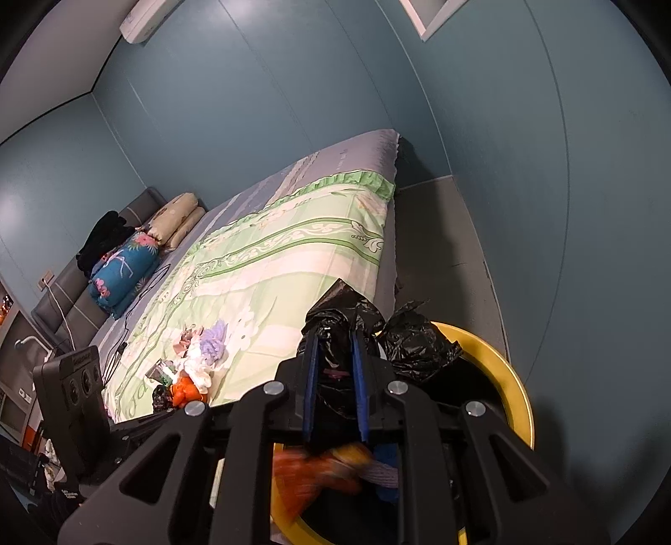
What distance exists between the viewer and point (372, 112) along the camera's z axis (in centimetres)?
138.1

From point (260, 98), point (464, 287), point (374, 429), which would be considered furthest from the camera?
point (260, 98)

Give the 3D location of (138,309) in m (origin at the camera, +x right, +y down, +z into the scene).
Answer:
(-1.153, 0.216, 1.173)

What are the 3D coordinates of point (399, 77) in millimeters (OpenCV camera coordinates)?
(379, -1159, 1174)

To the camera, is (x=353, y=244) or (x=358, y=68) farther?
(x=358, y=68)

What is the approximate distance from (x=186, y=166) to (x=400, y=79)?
1.878m

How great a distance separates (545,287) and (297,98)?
5.555 feet

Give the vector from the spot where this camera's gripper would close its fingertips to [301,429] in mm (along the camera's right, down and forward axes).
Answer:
(-11, 10, -64)

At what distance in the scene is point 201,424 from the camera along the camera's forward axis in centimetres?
6.1

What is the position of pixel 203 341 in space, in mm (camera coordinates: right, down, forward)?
(-260, 136, 450)

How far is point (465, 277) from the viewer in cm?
93.4

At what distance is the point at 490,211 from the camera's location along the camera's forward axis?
0.630 metres

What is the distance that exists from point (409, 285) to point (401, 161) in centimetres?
95.8

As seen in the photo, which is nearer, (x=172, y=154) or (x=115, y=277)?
(x=115, y=277)

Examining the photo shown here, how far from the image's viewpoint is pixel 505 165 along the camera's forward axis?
1.164 ft

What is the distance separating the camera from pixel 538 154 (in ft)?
0.678

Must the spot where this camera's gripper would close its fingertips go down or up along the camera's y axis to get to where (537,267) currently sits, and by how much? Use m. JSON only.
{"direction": "up", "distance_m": 0.044}

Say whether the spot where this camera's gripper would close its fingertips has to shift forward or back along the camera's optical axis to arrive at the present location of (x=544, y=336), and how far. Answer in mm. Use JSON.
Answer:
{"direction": "forward", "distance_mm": 181}

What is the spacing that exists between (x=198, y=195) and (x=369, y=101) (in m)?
1.723

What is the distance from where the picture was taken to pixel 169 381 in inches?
16.11

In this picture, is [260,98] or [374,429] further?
[260,98]

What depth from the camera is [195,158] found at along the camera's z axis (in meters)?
1.828

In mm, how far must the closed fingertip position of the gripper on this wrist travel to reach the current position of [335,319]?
12

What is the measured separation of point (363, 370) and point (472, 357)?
17.9cm

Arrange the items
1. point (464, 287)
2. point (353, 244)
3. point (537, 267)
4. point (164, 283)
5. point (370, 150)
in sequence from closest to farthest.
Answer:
point (537, 267) → point (353, 244) → point (464, 287) → point (370, 150) → point (164, 283)

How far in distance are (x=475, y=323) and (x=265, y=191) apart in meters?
1.308

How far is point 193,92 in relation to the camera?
1398 mm
